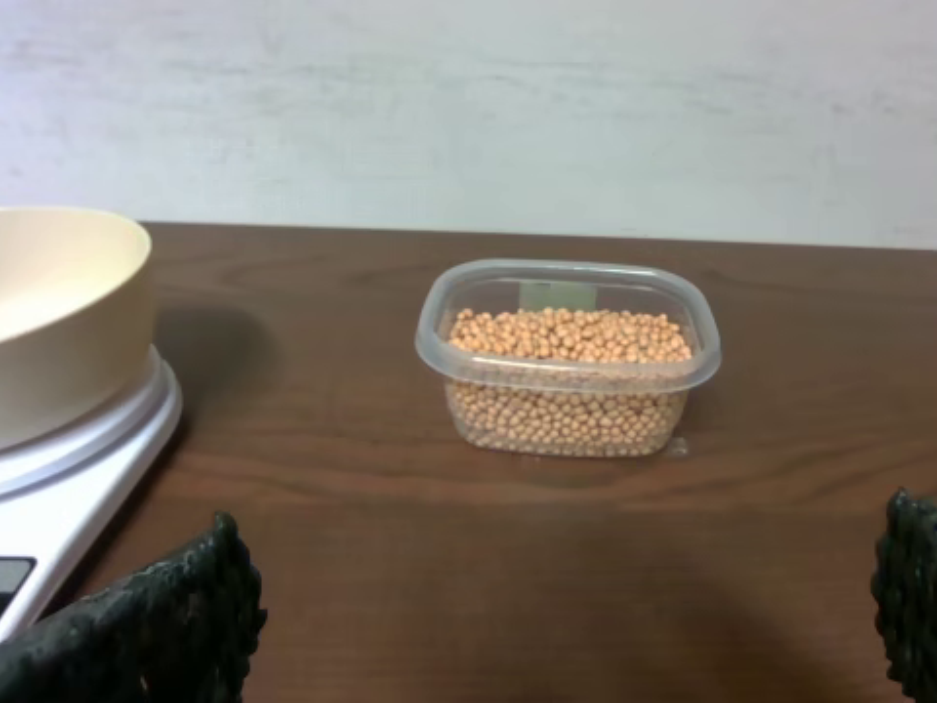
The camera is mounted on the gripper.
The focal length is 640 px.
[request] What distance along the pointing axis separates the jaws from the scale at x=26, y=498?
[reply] 6 in
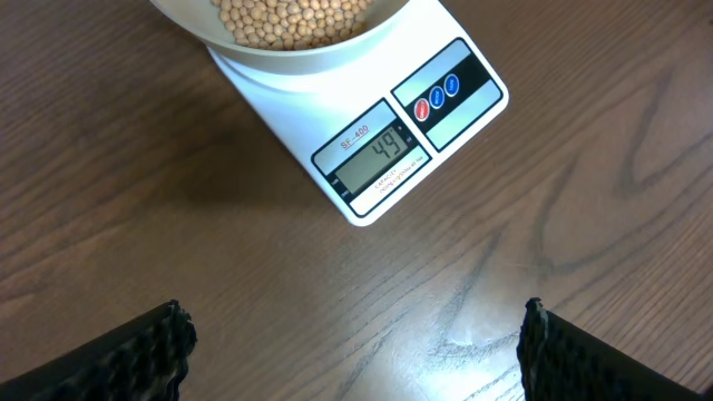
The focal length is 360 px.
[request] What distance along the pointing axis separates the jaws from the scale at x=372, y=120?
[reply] 7 in
